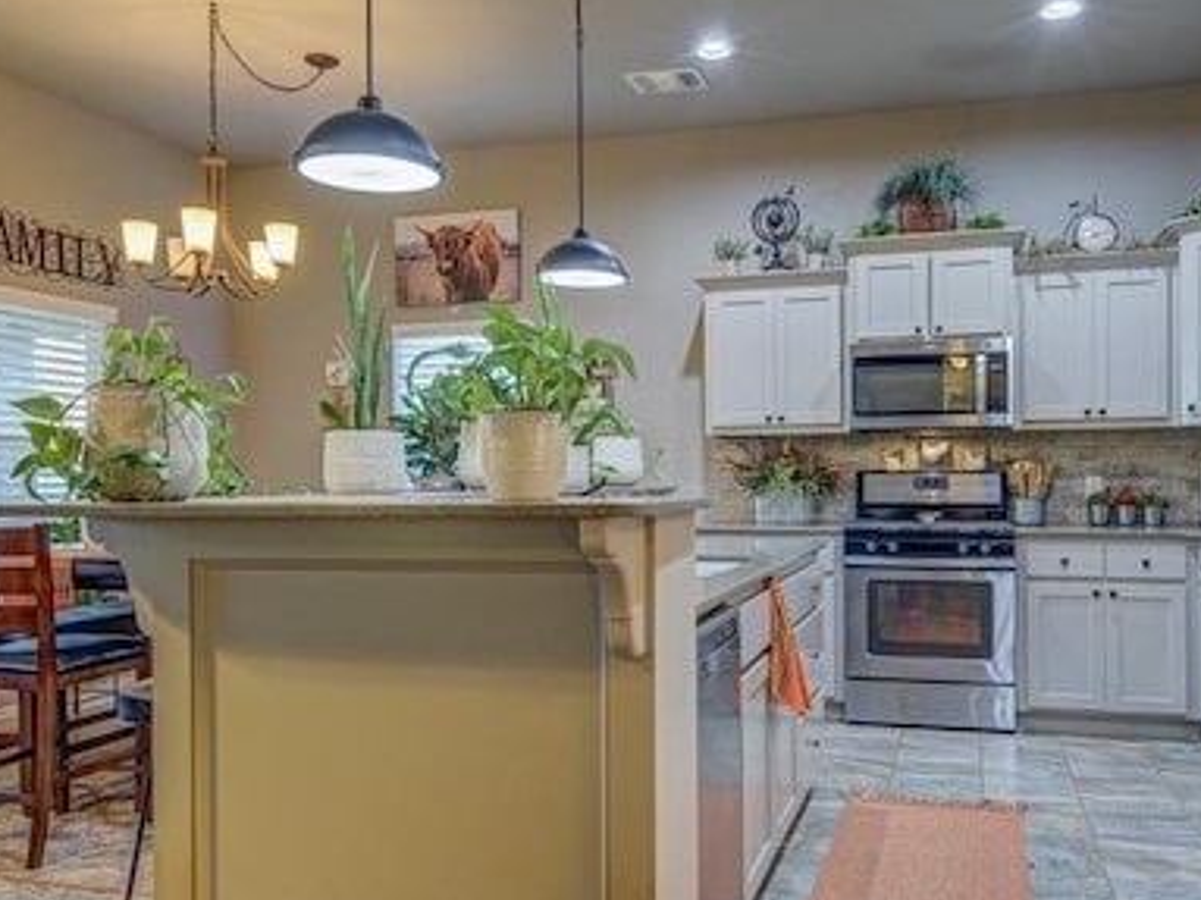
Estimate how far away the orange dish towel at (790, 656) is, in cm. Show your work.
Edges: (769, 580), (805, 717)
Actual size ≈ 40.0 cm
Size in pixels = √((805 - 769)² + (717 - 580)²) = 142 px
Focal length ≈ 1040 px
Depth = focal length × actual size / size in pixels = 1040 × 40.0 / 142 = 293.0 cm
